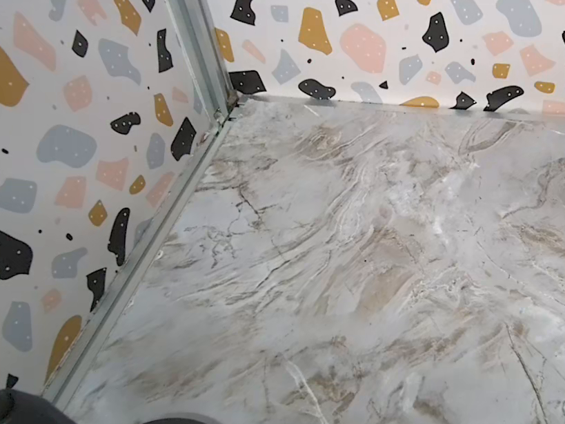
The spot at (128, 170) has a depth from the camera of 53.1 cm.
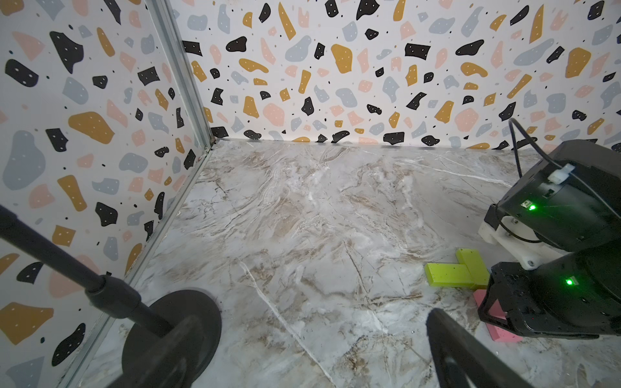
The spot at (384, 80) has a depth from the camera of 48.0 cm.
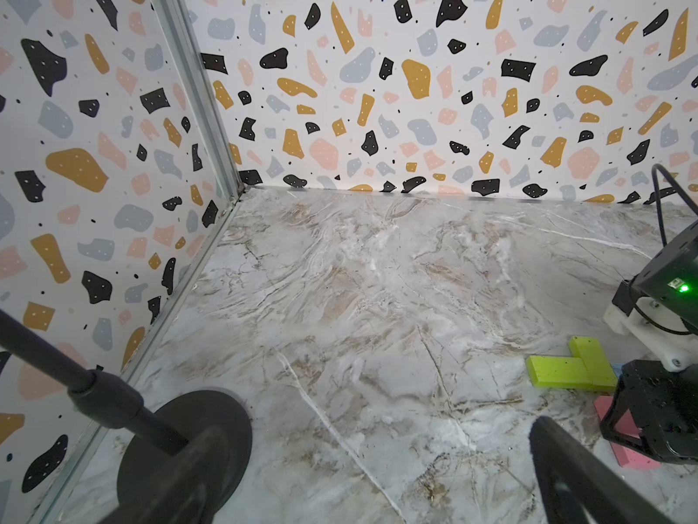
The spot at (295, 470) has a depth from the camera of 27.1 cm.
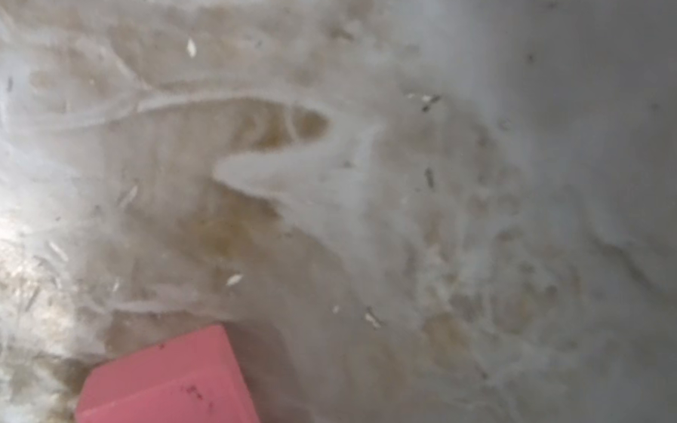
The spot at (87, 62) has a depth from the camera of 7.9 cm.
